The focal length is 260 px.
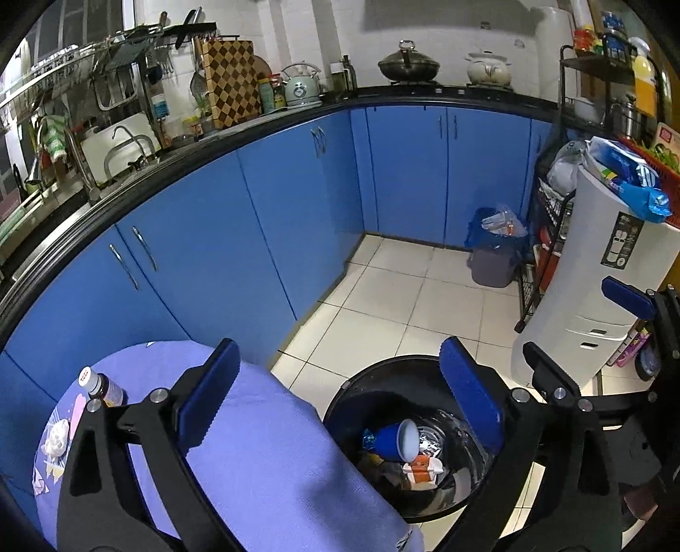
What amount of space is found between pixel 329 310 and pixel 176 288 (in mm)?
692

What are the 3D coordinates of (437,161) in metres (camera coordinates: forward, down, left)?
(1.028, -0.498, -0.439)

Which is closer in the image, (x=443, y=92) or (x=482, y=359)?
(x=482, y=359)

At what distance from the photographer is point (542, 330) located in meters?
0.592

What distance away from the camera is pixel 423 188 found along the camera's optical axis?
115.5 cm

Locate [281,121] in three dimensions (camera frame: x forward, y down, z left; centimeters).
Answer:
(70.4, -47.2, 17.9)

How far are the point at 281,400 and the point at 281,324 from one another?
719mm

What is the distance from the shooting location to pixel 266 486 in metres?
0.164

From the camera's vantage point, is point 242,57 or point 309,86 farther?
point 309,86

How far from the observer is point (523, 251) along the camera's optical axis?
884mm

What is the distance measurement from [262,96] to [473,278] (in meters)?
1.408

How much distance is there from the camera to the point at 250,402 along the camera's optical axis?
23.4 centimetres

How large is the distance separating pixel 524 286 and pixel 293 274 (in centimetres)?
96.8

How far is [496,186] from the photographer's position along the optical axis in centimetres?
96.0

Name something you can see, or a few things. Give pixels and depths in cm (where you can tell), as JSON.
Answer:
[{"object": "crumpled white tissue", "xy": [58, 437]}, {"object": "blue cup", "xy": [395, 440], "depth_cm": 36.1}, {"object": "black trash bin", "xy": [383, 378], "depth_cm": 33.5}, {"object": "purple-clothed table", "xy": [264, 467], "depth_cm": 17.9}, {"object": "blue bag", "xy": [482, 235], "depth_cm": 95.6}, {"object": "orange-and-white wrapper", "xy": [421, 467], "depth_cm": 35.9}]

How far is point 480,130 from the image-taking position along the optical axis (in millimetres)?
843

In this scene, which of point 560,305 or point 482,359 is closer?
point 560,305

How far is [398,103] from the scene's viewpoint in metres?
0.932
